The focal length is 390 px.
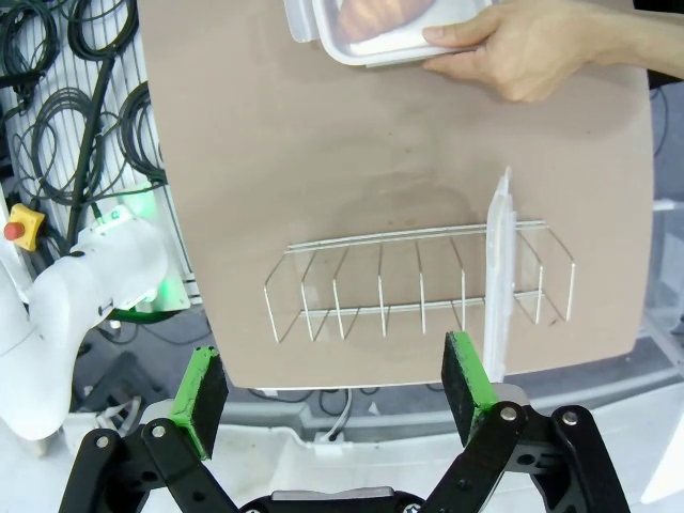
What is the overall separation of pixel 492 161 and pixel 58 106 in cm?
78.0

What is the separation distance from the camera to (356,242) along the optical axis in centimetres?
44.4

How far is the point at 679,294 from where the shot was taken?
117.9 cm

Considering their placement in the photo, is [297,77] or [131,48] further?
[131,48]

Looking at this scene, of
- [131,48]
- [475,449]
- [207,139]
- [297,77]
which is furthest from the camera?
[131,48]

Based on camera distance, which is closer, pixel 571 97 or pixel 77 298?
pixel 571 97

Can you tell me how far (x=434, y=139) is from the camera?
1.280 feet

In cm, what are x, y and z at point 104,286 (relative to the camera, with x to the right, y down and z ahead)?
(-36.7, 3.5, 50.8)

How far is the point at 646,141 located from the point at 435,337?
35.6 centimetres

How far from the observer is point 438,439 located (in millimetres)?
1655

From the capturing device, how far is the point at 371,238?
44.1 centimetres

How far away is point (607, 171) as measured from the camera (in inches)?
14.20

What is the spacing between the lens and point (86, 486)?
0.220 ft

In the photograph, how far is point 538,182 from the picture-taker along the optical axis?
1.254ft

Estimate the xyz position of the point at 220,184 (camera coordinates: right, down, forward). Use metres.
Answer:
(-0.154, -0.097, 0.450)

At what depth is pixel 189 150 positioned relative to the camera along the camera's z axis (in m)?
0.44

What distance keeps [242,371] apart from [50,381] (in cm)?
27.9

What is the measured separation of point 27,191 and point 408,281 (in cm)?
82.0

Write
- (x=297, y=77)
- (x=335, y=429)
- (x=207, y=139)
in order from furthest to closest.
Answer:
1. (x=335, y=429)
2. (x=207, y=139)
3. (x=297, y=77)

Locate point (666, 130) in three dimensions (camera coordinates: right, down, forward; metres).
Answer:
(1.184, -0.493, 1.024)

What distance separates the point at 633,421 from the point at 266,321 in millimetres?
1753

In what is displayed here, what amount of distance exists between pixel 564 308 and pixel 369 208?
27.1 cm
